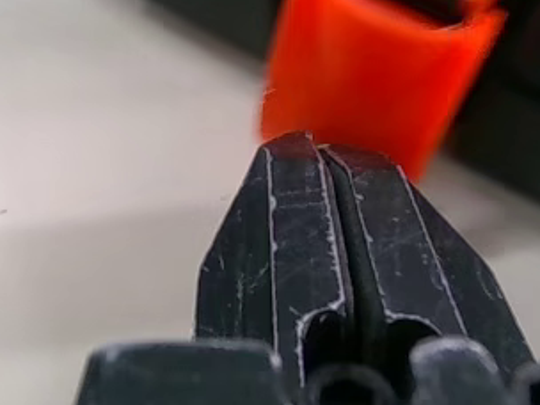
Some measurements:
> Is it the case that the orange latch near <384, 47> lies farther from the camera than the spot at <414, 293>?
Yes.
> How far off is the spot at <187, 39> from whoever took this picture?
Approx. 14.8 centimeters.
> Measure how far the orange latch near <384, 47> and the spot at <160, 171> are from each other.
Approx. 5.0 centimeters.
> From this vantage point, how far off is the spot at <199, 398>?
Approx. 4.7 centimeters.
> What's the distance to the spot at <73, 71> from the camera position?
Approx. 14.0 centimeters.
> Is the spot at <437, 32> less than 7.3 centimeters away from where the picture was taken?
No.
